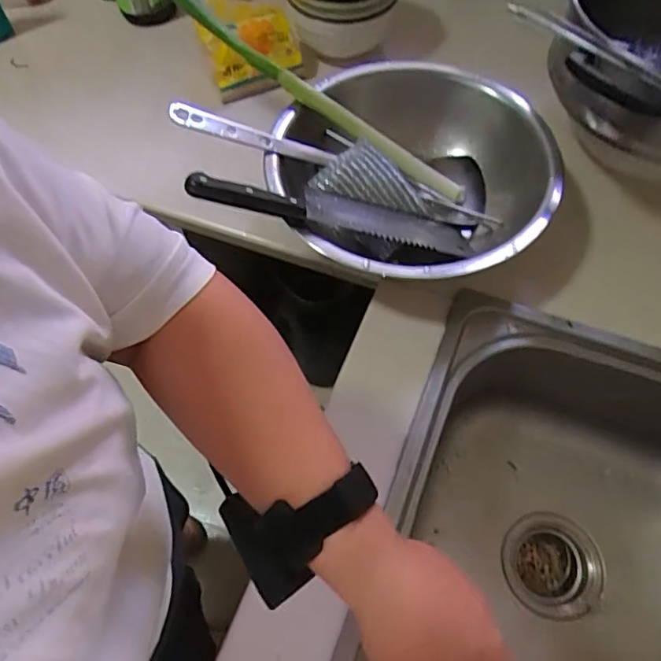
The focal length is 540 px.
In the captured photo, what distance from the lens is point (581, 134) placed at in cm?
56.9

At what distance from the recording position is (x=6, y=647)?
0.19 metres

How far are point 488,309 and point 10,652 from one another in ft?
1.56

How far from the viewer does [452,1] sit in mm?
698

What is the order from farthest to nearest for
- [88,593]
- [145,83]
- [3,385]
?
[145,83] > [88,593] > [3,385]

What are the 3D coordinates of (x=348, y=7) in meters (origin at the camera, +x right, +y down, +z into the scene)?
(0.022, -0.396, 0.657)

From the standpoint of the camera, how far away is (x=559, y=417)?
2.121ft

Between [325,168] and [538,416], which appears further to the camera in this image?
[538,416]

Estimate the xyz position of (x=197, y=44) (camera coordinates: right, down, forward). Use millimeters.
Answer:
(-180, -385, 722)

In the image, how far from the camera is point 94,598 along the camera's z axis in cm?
23.2

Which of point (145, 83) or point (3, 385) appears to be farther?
point (145, 83)

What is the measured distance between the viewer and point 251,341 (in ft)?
1.00

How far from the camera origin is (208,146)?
97.5 centimetres

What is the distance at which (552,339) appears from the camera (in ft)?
1.76

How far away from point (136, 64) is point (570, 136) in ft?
2.26

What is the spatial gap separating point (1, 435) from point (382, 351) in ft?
1.33

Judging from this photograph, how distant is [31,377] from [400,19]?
2.428ft

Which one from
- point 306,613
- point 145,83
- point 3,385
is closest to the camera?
point 3,385

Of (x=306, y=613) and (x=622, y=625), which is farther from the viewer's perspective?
(x=622, y=625)

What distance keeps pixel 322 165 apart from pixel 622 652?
2.001ft

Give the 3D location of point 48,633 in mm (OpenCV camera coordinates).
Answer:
(-107, 114, 202)

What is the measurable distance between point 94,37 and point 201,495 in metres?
0.92

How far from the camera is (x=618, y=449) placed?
636mm
